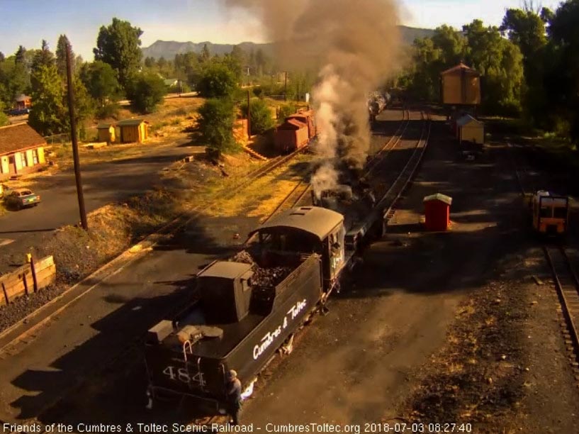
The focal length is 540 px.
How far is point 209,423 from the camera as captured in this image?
417 inches

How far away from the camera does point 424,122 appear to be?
6281 centimetres

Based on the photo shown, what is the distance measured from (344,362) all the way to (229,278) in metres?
3.64

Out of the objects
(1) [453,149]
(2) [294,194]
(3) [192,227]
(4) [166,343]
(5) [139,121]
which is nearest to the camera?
(4) [166,343]

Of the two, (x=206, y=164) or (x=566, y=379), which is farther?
(x=206, y=164)

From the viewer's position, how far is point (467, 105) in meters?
65.6

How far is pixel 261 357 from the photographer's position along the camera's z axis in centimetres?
1115

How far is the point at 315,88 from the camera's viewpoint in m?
23.9

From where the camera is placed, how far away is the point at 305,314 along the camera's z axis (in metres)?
13.4

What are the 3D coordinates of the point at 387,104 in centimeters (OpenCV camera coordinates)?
(1431, -1643, 7850)

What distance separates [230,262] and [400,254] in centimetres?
957

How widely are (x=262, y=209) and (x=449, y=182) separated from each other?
41.0ft

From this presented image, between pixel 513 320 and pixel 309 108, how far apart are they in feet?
140

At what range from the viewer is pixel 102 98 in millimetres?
77312

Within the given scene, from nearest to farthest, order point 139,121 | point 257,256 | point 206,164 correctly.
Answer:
point 257,256
point 206,164
point 139,121

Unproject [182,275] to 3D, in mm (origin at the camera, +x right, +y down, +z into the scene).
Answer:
(-3748, 2048, 18797)

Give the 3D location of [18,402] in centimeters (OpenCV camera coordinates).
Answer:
(-593, 405, 1172)

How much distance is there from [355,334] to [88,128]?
187ft

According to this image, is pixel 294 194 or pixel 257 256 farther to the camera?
pixel 294 194

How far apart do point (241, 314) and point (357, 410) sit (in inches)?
122

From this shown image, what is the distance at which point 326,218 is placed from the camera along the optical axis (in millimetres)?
15000

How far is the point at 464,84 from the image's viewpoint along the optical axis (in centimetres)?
6372
